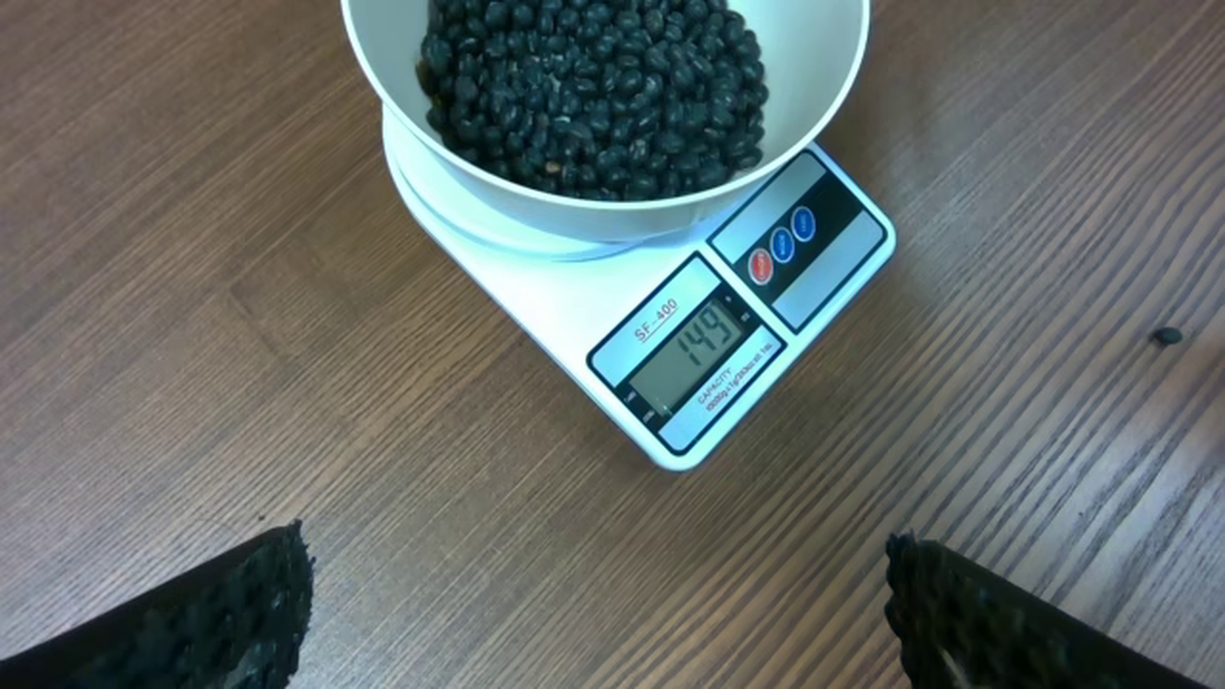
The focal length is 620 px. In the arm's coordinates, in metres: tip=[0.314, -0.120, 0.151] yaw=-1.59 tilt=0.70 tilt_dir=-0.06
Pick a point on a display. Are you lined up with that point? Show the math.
Display: at (691, 345)
Spot straight below the gripper: (595, 527)
Offset right in the picture: about 0.038 m
Offset up in the picture: about 0.073 m
Picture right, in the arm's axes = (cos(yaw), sin(yaw)) = (cos(-1.59), sin(-1.59)) = (-0.019, -1.000)
Picture up, in the arm's axes = (-sin(yaw), cos(yaw)) = (1.000, -0.019)
Move = offset right * picture right + offset up * picture up = 0.038 * (-0.019, -1.000) + 0.073 * (1.000, -0.019) = (0.072, -0.039) m
New position = tip + move = (0.314, -0.120) + (0.072, -0.039) = (0.386, -0.159) m
Length of the move = sqrt(0.072^2 + (-0.039)^2) = 0.082 m
Lined up (within 0.02 m)? 0.082 >= 0.02, so no
